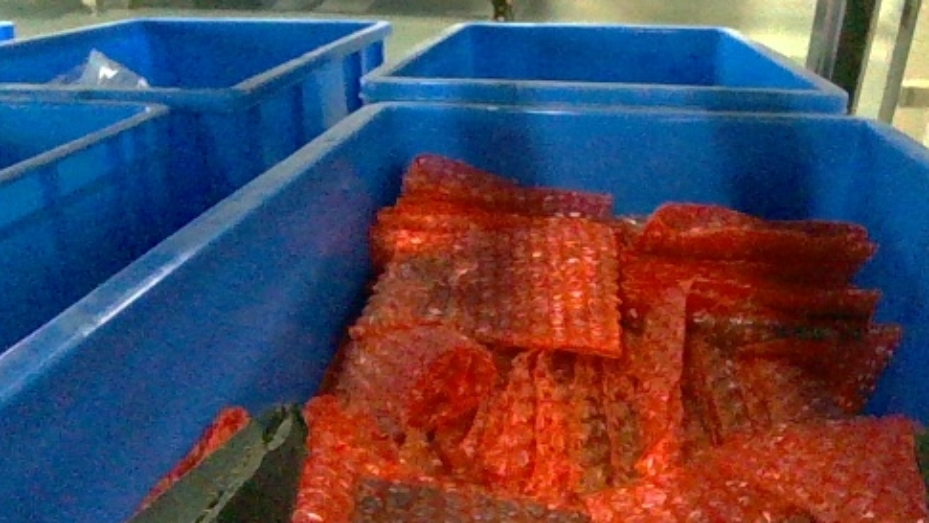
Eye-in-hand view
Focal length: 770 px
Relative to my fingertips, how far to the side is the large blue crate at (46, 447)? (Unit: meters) It's 0.146 meters to the left.
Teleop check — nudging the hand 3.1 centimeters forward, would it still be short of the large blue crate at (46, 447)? Yep.
